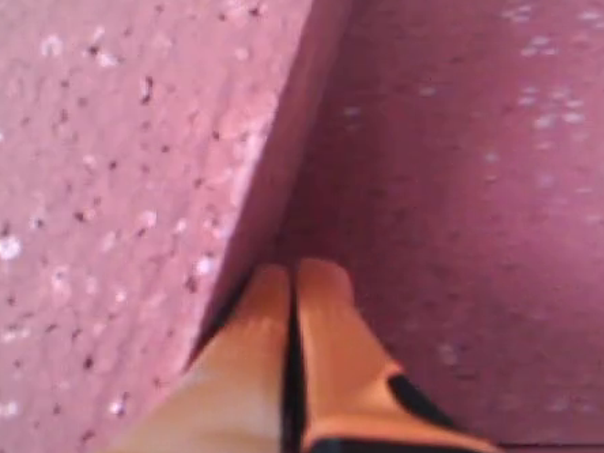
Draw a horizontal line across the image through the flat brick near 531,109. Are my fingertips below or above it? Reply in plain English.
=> The fingertips appear below the flat brick near 531,109 in the image.
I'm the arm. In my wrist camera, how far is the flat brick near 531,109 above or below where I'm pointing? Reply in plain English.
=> In the end effector frame, the vertical misalignment between the approach axis and the flat brick near 531,109 is 2.7 cm up.
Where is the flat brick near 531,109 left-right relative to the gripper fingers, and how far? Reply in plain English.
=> Relative to the jaws, the side-to-side position of the flat brick near 531,109 is 5.0 cm to the right.
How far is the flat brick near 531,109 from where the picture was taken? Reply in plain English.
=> The depth of the flat brick near 531,109 is 14.1 cm.
